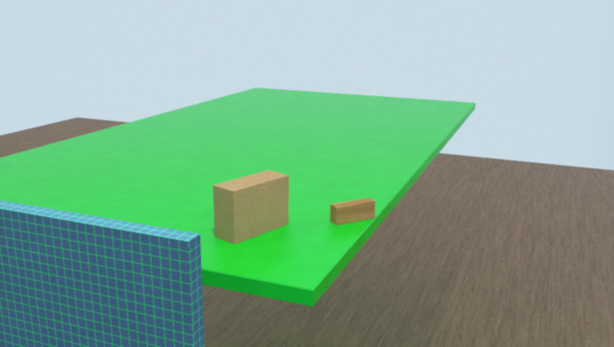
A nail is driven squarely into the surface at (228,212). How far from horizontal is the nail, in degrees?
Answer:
0
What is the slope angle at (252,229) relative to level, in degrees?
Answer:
90
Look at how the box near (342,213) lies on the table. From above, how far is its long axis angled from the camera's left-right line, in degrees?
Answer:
28
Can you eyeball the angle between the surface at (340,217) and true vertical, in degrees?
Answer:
0
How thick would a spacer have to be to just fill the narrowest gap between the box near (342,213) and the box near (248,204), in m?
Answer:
0.08
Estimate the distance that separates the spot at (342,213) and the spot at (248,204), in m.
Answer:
0.20
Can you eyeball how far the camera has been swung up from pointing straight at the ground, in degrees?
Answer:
74
